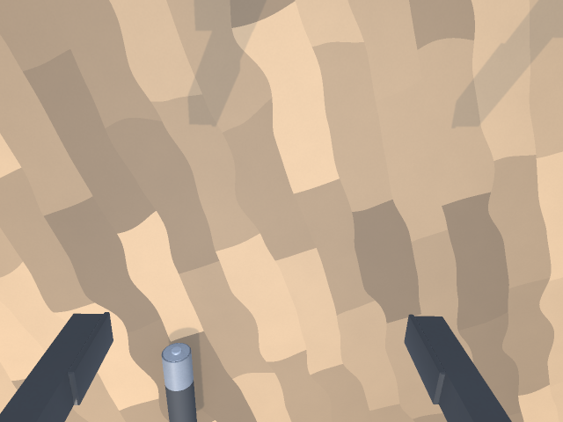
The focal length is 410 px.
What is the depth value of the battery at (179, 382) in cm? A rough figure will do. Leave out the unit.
20
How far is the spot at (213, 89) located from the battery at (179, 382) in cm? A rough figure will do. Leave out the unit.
14
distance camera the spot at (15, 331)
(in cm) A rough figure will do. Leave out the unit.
20
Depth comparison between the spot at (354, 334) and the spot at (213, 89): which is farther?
spot at (354, 334)
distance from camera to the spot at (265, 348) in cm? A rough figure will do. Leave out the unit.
21
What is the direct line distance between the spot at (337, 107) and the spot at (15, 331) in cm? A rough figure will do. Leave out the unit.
19
